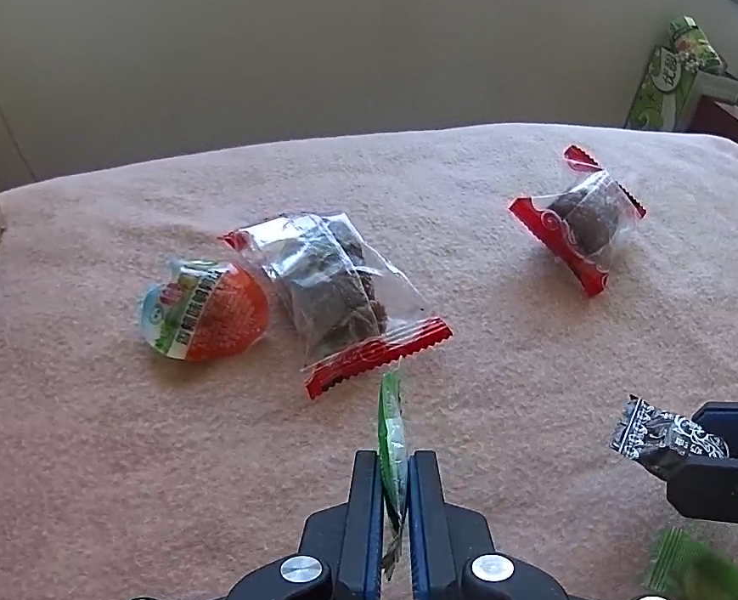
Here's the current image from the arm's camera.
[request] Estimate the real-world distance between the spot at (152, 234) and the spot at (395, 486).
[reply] about 16.4 cm
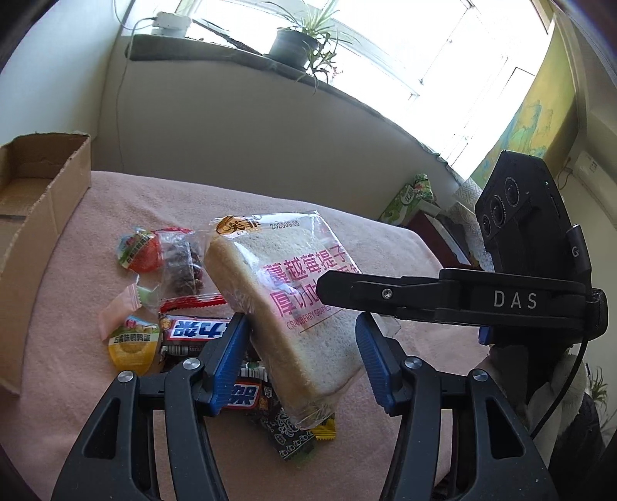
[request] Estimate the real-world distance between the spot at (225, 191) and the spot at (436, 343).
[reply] about 34.3 cm
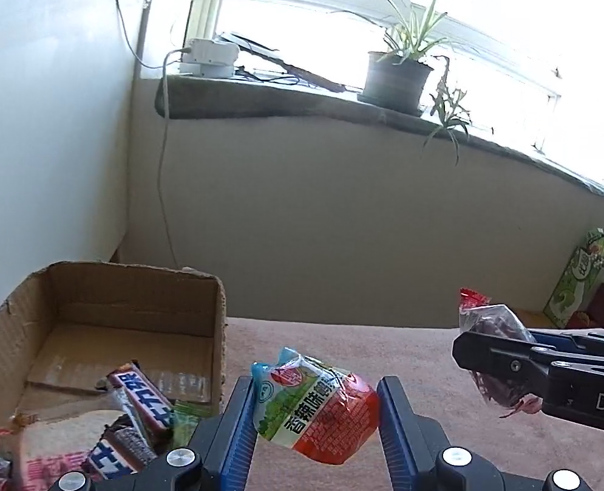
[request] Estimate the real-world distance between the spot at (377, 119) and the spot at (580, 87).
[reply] about 158.3 cm
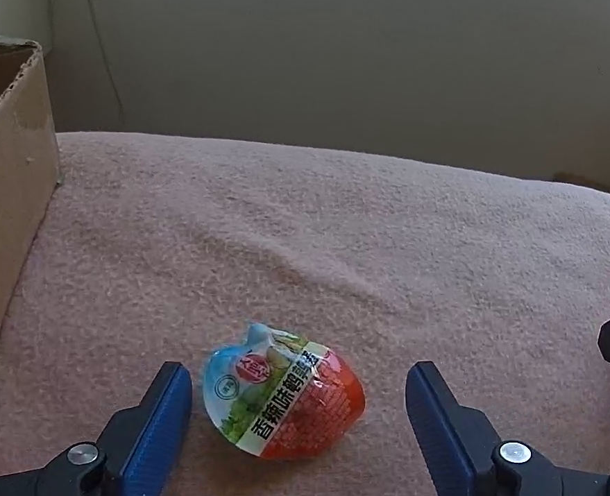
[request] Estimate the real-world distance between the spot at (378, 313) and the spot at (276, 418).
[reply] about 6.1 cm
